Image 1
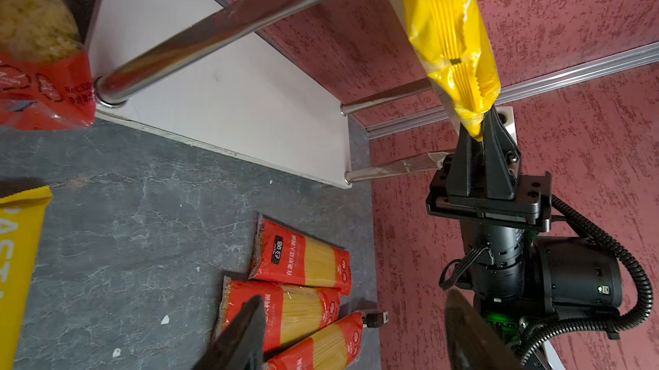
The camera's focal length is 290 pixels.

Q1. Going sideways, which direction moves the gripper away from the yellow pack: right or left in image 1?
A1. Left

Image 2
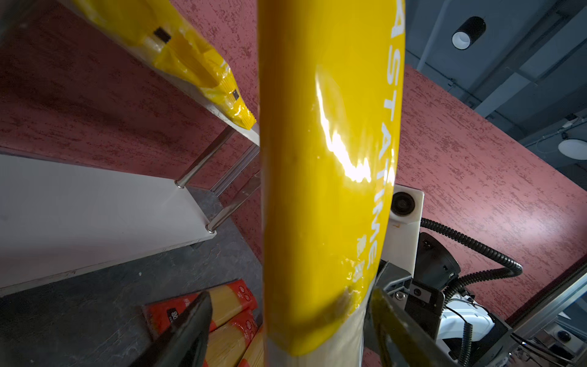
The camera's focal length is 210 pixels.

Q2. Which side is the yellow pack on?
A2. Left

